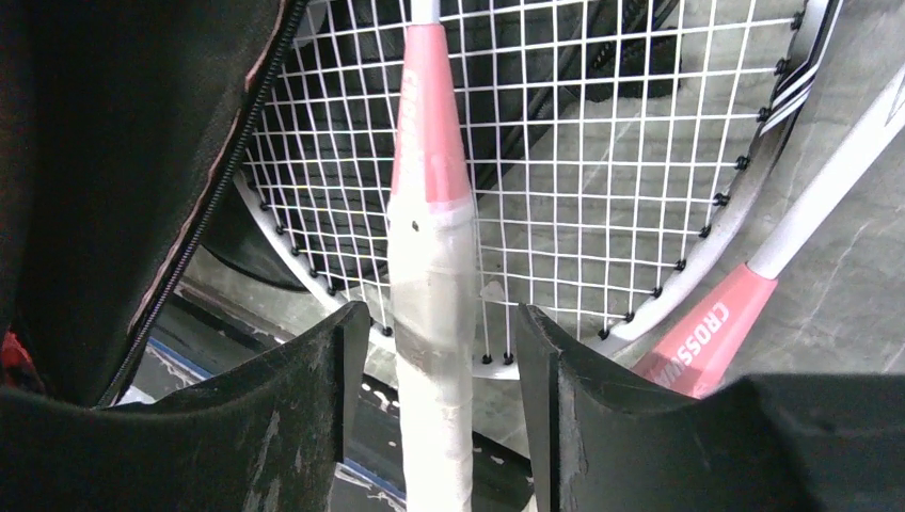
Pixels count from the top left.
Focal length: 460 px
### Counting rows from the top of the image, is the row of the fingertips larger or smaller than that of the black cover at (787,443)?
smaller

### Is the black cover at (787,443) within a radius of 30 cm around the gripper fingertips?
yes

